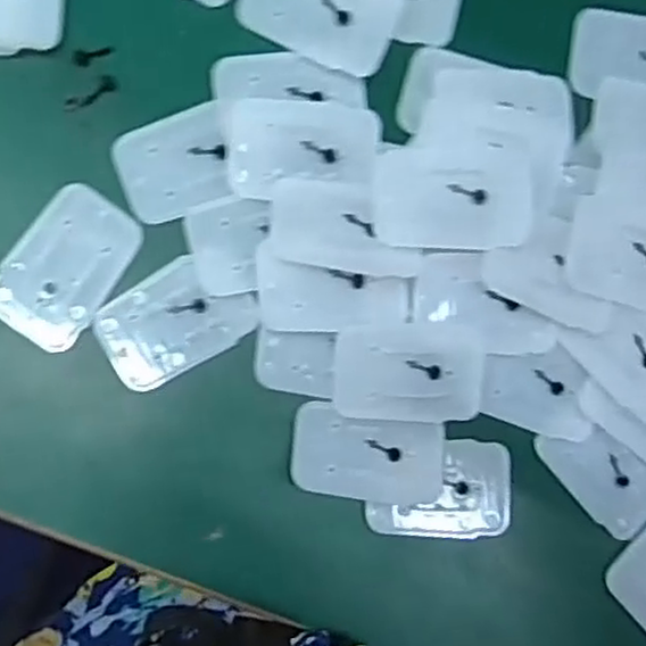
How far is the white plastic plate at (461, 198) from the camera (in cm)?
37.4
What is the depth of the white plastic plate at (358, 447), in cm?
38.6
